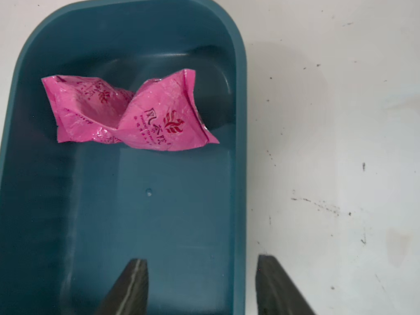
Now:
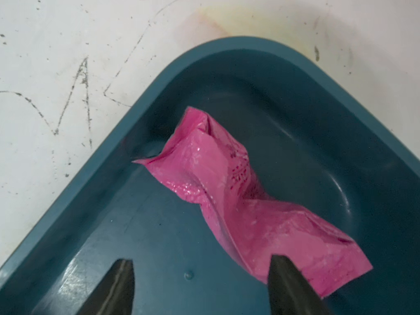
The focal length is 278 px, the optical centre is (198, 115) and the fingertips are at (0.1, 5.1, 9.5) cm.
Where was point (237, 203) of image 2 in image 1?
[107, 108]
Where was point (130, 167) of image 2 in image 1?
[69, 150]
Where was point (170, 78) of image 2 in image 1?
[17, 74]
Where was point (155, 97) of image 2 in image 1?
[15, 90]
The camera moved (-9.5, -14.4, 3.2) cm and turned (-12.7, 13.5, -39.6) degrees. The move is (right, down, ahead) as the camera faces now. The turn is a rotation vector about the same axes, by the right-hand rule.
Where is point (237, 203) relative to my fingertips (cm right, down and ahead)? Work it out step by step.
In image 1: (107, 108)
Lens distortion: small
Without the rotation = (107, 108) rotated by (12.7, -13.5, 39.6) degrees = (78, -46)
Shift in y = -46 − 203 = -249 px
Pixels from centre = -46 − 115 = -161 px
Depth = (focal length × move down − pixels from centre × move ahead) ÷ shift = (278 × (-14.4) − (-161) × 3.2) ÷ (-249) = (-4003.2 − (-515.2)) ÷ (-249) = -3488 ÷ (-249) = 14.0 cm
Right of the camera ≈ 2.0 cm
Down from the camera ≈ 4.1 cm
From the fingertips = (right, down, depth) − fingertips = (2.0, 4.1, 14.0) − (0.1, 5.1, 9.5) = (1.9, -1.0, 4.5) cm
Between the fingers? no
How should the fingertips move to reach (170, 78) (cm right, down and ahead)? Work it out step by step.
In image 1: (17, 74)
Lens distortion: small
Without the rotation = (17, 74) rotated by (12.7, -13.5, 39.6) degrees = (0, -176)
Shift in y = -176 − 78 = -254 px
Pixels from centre = -176 − 115 = -291 px
Depth = (focal length × move down − pixels from centre × move ahead) ÷ shift = (278 × (-14.4) − (-291) × 3.2) ÷ (-254) = (-4003.2 − (-931.2)) ÷ (-254) = -3072 ÷ (-254) = 12.1 cm
Right of the camera = (x − centre x) × depth ÷ focal length = (170 − 198) × 12.1 ÷ 278 = -1.2 cm
Down from the camera = (y − centre y) × depth ÷ focal length = (78 − 115) × 12.1 ÷ 278 = -1.6 cm
From the fingertips = (right, down, depth) − fingertips = (-1.2, -1.6, 12.1) − (0.1, 5.1, 9.5) = (-1.3, -6.7, 2.6) cm
Between the fingers? no
